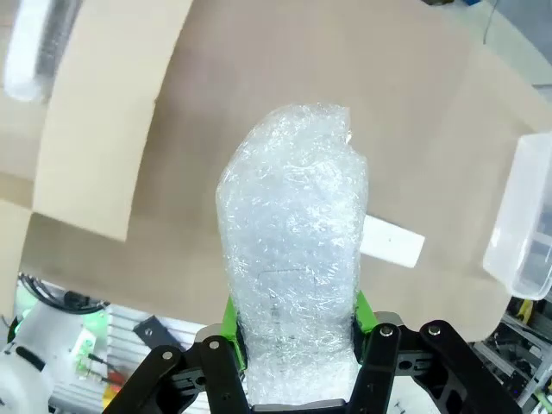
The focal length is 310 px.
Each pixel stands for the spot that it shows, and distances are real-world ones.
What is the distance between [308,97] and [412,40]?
20.6 centimetres

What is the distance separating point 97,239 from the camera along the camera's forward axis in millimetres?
388

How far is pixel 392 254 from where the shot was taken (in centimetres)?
39.6

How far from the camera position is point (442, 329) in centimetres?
9.8

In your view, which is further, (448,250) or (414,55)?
(448,250)

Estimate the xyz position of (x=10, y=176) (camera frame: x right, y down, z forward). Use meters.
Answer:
(-0.381, -0.049, 0.331)

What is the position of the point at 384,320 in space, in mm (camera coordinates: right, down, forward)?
(42, 43, 112)

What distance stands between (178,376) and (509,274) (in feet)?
1.873

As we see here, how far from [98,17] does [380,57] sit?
37.3 centimetres

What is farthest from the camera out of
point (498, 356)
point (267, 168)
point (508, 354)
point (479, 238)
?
point (508, 354)

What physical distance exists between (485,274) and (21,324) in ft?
3.088

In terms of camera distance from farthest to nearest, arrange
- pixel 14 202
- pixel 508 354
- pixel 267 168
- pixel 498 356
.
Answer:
pixel 508 354, pixel 498 356, pixel 14 202, pixel 267 168

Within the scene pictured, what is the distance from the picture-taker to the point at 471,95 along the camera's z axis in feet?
1.461

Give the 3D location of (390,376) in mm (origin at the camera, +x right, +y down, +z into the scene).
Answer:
(34, 49, 79)

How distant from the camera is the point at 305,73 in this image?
390mm

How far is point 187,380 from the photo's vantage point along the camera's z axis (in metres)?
0.094

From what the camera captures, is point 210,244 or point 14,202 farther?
point 210,244

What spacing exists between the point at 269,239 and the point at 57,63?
0.401 metres

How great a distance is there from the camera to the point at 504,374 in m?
1.443

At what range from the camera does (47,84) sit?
11.72 inches

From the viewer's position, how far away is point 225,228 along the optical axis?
108mm

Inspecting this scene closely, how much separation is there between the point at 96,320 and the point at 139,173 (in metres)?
0.375
